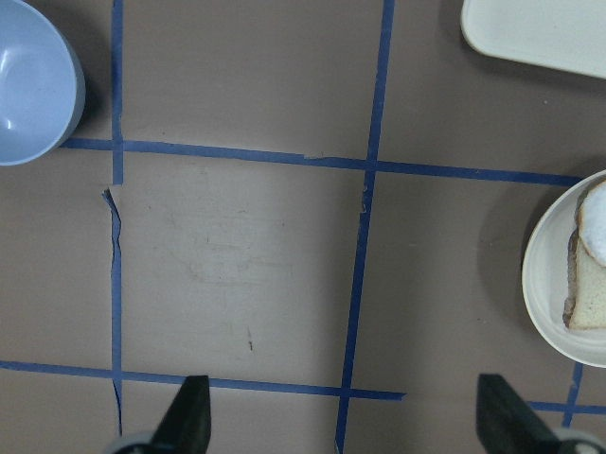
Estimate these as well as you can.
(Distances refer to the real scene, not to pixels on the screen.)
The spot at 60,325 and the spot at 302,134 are 0.313 m apart.
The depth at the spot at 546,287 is 0.434 m.
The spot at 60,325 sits 0.448 m from the camera.
